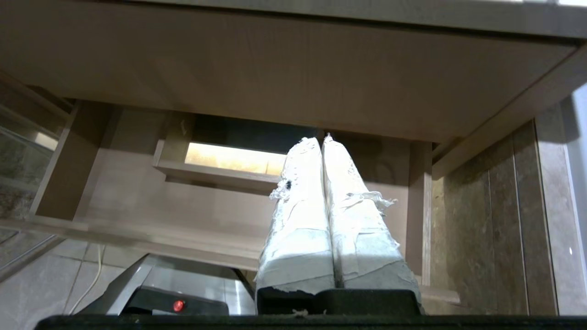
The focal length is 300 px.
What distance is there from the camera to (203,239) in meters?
0.792

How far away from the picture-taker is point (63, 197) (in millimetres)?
773

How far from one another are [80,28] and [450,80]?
58.8cm

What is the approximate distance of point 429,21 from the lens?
0.354 meters

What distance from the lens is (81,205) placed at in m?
0.826

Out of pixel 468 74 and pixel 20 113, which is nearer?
pixel 468 74

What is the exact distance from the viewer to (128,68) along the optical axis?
55.5 cm

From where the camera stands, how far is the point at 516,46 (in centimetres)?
37.1

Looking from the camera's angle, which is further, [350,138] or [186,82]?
[350,138]

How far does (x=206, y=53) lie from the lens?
1.565 ft

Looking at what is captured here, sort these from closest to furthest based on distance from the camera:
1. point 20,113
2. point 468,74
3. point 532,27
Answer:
point 532,27
point 468,74
point 20,113

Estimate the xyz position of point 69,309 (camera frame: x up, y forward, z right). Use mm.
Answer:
(-474, 974, -750)

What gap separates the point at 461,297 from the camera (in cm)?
68.2

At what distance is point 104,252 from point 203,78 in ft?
2.689

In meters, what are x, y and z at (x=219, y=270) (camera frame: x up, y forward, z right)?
(-0.271, 0.770, -0.196)

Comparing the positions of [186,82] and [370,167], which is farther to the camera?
[370,167]

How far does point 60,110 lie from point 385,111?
0.833 meters

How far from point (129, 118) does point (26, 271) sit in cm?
65.9

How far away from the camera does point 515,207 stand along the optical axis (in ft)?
1.823

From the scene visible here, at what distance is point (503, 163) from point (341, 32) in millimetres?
465

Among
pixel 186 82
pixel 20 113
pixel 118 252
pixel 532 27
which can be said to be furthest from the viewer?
pixel 118 252

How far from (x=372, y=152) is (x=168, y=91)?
560 millimetres

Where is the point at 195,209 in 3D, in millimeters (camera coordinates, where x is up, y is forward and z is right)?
(-117, 814, -274)
